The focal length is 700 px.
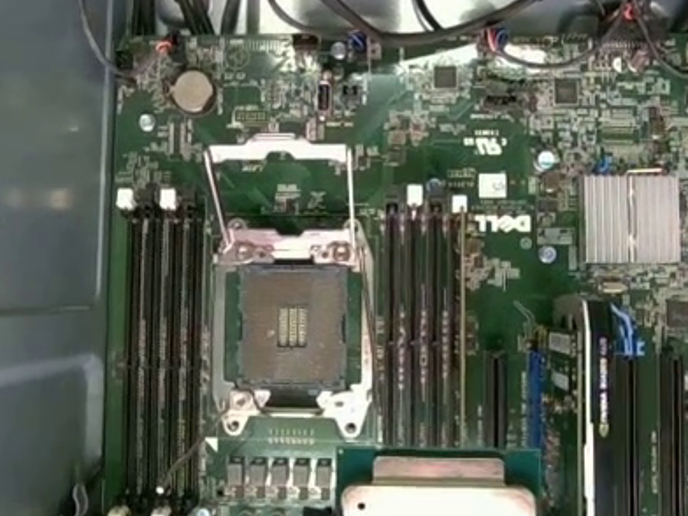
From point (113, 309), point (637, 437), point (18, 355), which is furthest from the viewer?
point (113, 309)

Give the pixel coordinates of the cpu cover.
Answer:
(281, 151)

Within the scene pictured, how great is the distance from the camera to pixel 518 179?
331 millimetres

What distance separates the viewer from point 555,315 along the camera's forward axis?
30.4cm

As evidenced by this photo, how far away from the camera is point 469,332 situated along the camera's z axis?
328 mm

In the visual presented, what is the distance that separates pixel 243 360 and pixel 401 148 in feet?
0.415

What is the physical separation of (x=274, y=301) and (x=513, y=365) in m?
0.117

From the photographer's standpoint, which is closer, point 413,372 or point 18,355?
point 18,355

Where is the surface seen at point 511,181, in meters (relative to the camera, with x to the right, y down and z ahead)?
(0.080, -0.037, 0.331)

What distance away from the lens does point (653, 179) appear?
0.322 metres

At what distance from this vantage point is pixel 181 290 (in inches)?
13.21

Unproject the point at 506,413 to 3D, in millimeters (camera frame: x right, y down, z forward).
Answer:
(74, 71, 318)

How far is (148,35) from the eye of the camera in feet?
1.131

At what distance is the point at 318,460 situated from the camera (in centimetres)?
32.8

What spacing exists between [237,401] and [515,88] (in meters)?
0.200

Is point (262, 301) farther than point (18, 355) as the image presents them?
Yes

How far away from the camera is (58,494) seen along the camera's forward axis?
0.301 metres

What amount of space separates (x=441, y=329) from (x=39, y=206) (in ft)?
0.596
